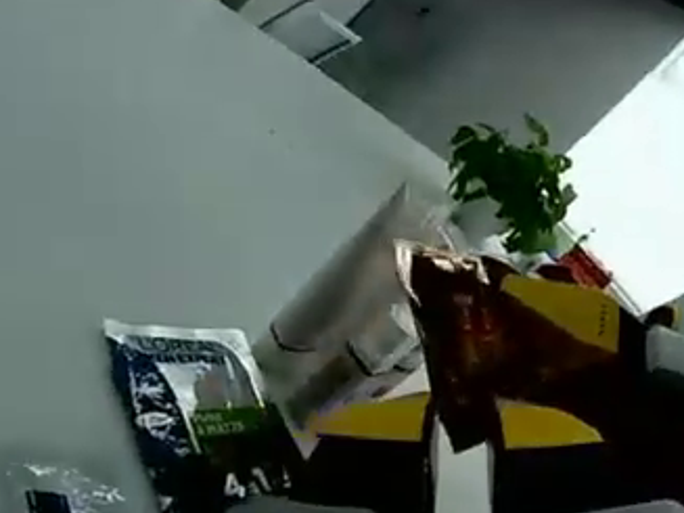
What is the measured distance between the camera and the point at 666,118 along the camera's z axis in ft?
6.585

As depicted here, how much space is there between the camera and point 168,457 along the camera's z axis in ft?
0.736

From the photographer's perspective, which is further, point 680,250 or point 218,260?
point 680,250

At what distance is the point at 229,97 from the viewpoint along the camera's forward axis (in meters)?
0.645

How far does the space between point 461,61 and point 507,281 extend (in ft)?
10.462

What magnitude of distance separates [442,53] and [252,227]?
9.993 feet

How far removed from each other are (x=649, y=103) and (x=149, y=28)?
269.2cm

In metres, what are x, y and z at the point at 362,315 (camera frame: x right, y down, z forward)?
(0.014, 0.042, 0.316)

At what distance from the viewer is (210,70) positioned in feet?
2.155

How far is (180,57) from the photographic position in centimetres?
60.5

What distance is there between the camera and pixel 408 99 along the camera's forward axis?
3.124 meters

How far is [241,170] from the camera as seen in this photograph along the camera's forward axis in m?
0.525

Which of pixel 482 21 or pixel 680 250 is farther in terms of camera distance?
pixel 482 21

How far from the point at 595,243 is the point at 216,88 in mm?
2331

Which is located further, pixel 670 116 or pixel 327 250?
pixel 670 116

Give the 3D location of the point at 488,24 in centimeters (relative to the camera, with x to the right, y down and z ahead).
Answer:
(101.2, -171.1, 279.9)

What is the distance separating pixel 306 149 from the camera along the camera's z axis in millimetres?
729

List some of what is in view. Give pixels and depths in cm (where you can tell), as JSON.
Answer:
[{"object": "dark sachet", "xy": [201, 424], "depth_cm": 25.7}, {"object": "small clear pouch", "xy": [63, 507]}, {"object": "brown-and-yellow packet", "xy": [505, 329]}]
